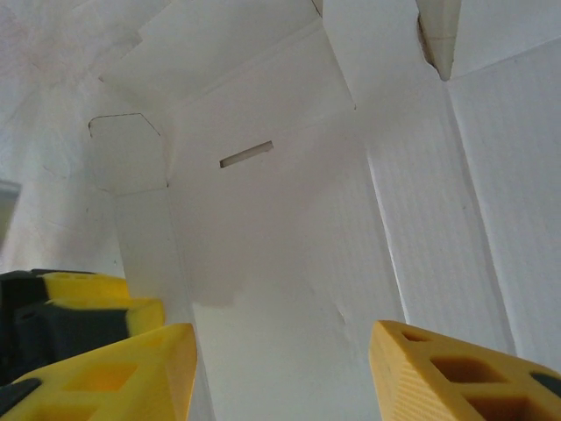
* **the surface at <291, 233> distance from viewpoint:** 19.2 cm
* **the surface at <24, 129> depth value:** 37.5 cm
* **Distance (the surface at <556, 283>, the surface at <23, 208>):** 47.4 cm
